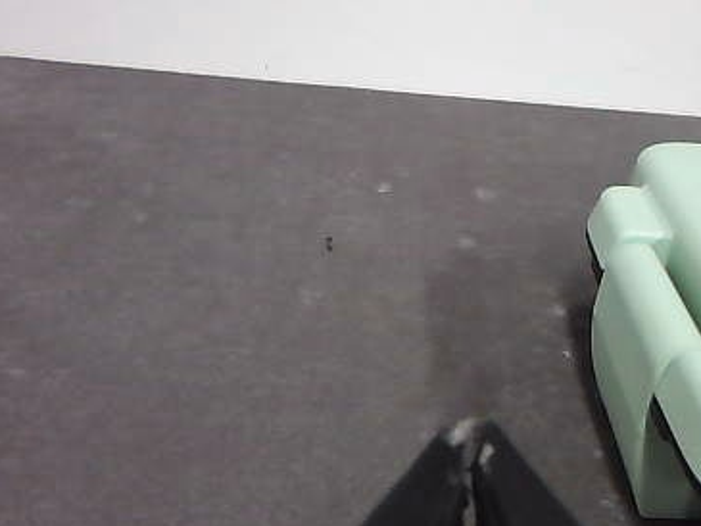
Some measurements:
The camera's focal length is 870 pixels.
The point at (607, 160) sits 604 mm from the camera.
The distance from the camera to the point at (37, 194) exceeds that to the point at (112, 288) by 83 mm.
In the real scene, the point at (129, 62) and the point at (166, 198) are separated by 245 mm, point to point.
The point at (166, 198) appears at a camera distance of 512 mm.
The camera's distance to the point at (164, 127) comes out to 610 mm.
